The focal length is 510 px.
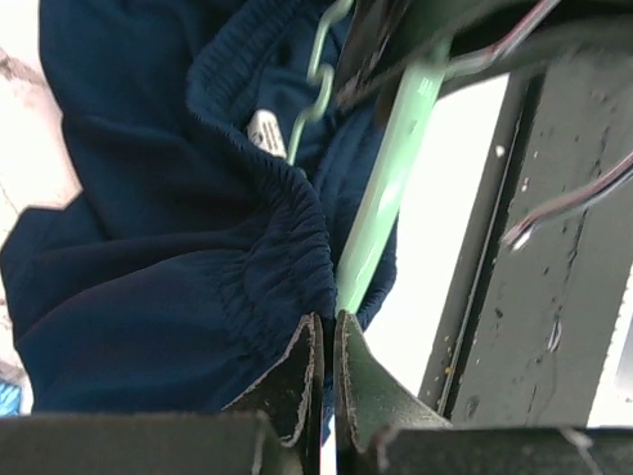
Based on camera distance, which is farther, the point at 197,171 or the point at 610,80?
the point at 610,80

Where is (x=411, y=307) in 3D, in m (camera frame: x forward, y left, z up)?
(0.355, -0.067, -0.050)

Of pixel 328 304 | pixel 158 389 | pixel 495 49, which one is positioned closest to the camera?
pixel 495 49

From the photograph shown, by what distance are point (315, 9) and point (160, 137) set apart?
0.393 ft

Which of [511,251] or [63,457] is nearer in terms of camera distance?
[63,457]

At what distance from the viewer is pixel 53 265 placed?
28.9 cm

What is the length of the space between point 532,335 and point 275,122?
9.54 inches

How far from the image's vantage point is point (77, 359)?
0.236 m

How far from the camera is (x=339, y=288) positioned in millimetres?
157

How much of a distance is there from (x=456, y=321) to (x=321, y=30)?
0.717 ft

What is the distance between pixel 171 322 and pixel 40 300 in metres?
0.117

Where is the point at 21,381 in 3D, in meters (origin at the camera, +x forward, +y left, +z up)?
(0.313, 0.183, -0.089)

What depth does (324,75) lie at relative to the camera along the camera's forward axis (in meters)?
0.311

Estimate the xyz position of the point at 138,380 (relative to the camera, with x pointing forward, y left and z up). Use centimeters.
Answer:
(21.8, 7.7, -6.2)

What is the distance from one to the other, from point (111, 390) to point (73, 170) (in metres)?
0.155

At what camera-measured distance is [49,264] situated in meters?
0.290

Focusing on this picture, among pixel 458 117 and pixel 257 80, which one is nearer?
pixel 257 80

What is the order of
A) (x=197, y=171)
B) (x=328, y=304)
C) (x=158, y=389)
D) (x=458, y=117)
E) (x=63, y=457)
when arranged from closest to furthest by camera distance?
(x=63, y=457), (x=328, y=304), (x=158, y=389), (x=197, y=171), (x=458, y=117)

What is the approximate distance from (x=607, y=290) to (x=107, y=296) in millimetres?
351

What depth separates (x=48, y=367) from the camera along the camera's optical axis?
0.802 ft

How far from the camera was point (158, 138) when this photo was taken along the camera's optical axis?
0.945 feet

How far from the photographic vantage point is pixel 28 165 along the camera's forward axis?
0.310 meters

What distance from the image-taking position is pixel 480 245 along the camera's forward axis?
366 mm
